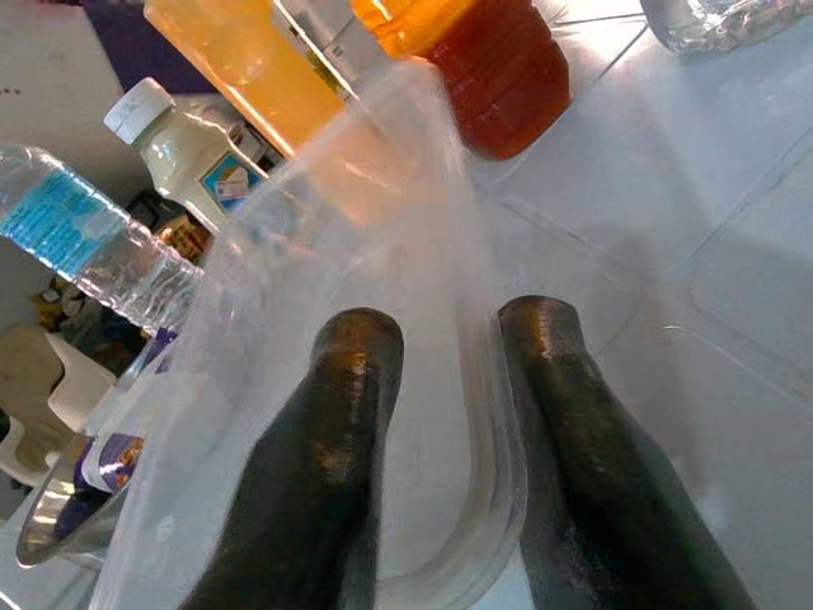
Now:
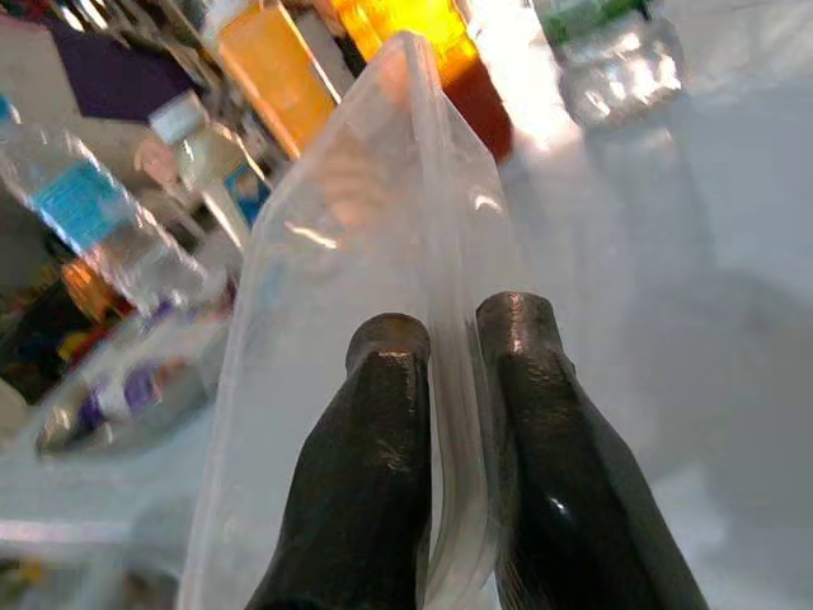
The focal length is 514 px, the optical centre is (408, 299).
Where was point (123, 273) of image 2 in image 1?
[121, 299]
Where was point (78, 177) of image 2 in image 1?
[45, 194]
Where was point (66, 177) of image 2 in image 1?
[32, 196]
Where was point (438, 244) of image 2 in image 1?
moved
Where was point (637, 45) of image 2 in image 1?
out of view
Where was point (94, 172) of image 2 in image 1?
[65, 185]
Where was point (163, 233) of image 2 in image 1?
[160, 245]
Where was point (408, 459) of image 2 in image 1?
on the gripper
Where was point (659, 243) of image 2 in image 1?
out of view
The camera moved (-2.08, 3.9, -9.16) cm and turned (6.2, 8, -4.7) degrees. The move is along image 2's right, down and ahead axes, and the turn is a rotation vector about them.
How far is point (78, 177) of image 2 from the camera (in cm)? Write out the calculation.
Same point in image 1: (45, 194)
Lens distortion: small
With the camera's turn undone = (45, 194) rotated by (-6.2, -8, 4.7) degrees = (-57, 207)
Disparity in x = -57 − 78 = -135 px
Pixels from centre = -57 − 408 = -465 px
Depth = (focal length × move right − pixels from centre × move ahead) / disparity = (514 × (-2.08) − (-465) × (-9.16)) / (-135) = (-1069.12 − 4259.4) / (-135) = -5328.52 / (-135) = 39.5 cm
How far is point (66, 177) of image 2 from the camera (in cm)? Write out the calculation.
Same point in image 1: (32, 196)
Lens distortion: small
With the camera's turn undone = (32, 196) rotated by (-6.2, -8, 4.7) degrees = (-73, 207)
Disparity in x = -73 − 66 = -139 px
Pixels from centre = -73 − 408 = -481 px
Depth = (focal length × move right − pixels from centre × move ahead) / disparity = (514 × (-2.08) − (-481) × (-9.16)) / (-139) = (-1069.12 − 4405.96) / (-139) = -5475.08 / (-139) = 39.4 cm
